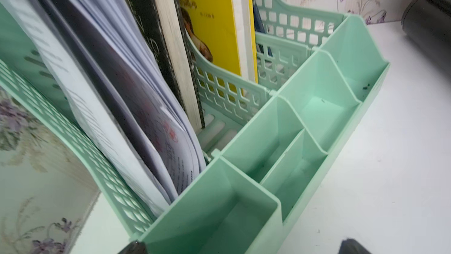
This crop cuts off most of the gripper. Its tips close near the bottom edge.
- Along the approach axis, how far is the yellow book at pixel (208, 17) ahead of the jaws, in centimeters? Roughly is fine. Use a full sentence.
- In the gripper's forward direction, the gap from the tips to the yellow book at pixel (208, 17) measures 22 centimeters.
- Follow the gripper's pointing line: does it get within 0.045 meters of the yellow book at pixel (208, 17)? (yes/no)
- No
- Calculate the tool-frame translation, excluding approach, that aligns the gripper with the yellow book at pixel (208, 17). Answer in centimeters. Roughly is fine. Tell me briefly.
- You'd move 4 centimeters left and 9 centimeters up.
